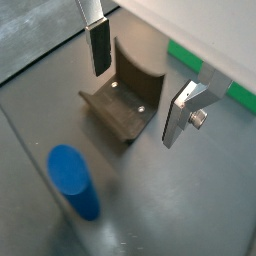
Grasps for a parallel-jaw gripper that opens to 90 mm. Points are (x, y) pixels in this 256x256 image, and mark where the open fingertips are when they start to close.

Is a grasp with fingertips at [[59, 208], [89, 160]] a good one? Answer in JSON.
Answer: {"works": true}

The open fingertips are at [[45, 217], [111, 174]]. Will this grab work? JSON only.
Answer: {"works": true}

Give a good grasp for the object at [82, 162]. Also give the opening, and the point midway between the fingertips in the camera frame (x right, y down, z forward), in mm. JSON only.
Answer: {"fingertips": [[54, 203], [93, 161]], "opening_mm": 57, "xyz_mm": [-61, 49, 191]}

